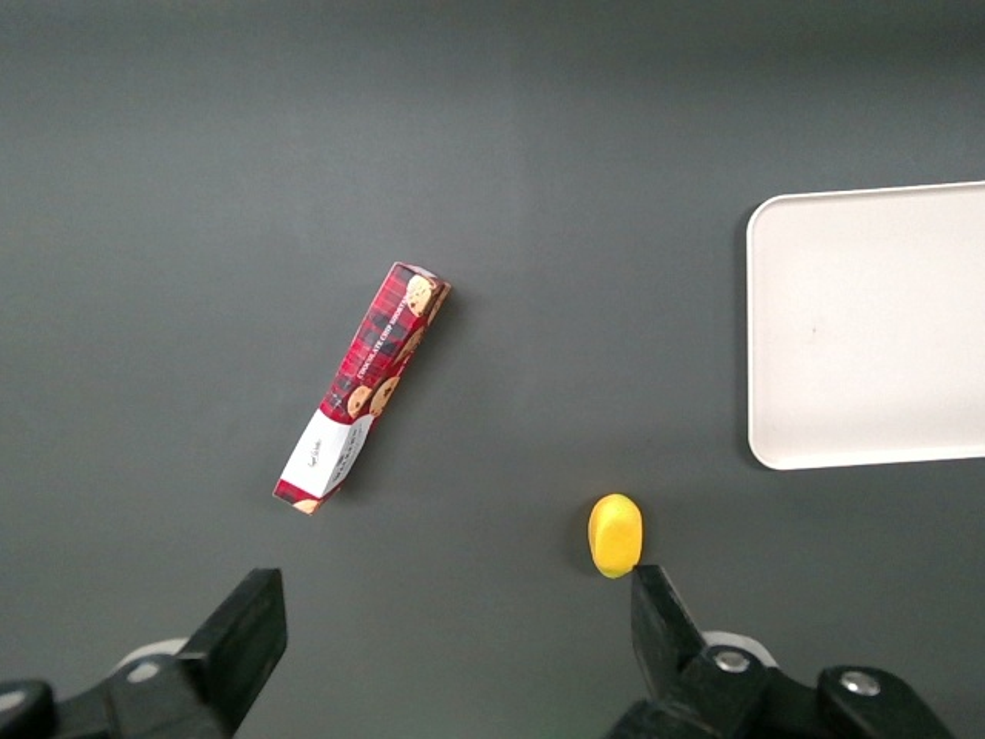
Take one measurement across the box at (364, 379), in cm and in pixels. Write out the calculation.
Actual span ≈ 23.8 cm
Endpoints: (294, 507), (425, 270)
Span in pixels = √((425 - 294)² + (507 - 270)²) = 271 px
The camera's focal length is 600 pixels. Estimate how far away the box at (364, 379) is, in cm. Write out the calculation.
Depth = focal length × actual span / span in pixels = 600 × 23.8 / 271 = 52.7 cm
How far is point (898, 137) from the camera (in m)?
0.562
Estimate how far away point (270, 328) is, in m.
0.589
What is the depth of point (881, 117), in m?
0.559
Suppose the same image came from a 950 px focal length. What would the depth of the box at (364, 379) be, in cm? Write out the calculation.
Depth = focal length × actual span / span in pixels = 950 × 23.8 / 271 = 83.4 cm
